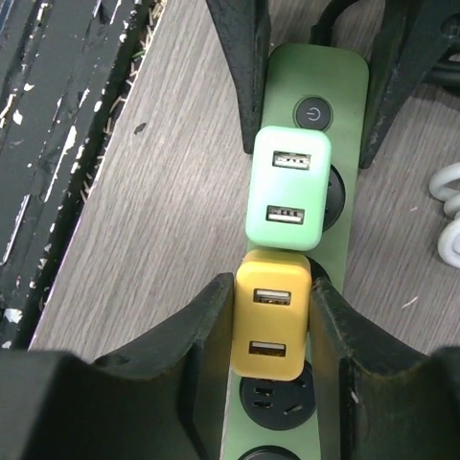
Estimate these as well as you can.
If the two vertical halves of the frame changed places, would the black power button near [311, 114] be found to the left of the centre line? Answer: yes
If you slide a sheet of paper down over the printed photo from its top edge, which of the light-green USB plug near [292, 149] or the yellow USB plug near [272, 280] gets hidden first? Answer: the light-green USB plug
